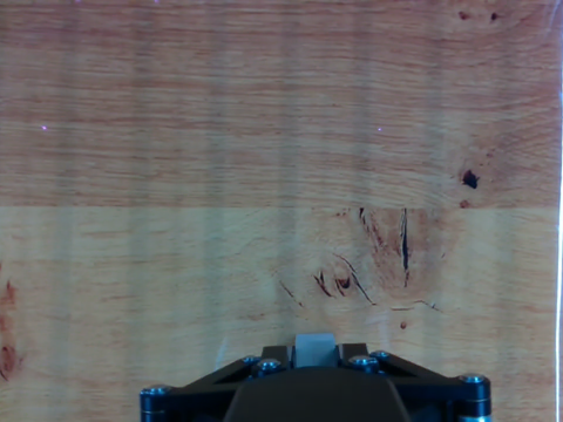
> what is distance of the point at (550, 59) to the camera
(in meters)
0.289 m
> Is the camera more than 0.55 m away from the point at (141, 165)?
nope
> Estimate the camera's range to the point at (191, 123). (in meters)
0.296 m
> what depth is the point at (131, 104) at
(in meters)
0.298 m
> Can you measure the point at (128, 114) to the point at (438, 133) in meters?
0.171 m
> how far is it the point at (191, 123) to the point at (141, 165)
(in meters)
0.036 m
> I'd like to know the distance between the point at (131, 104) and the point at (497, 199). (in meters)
0.208 m
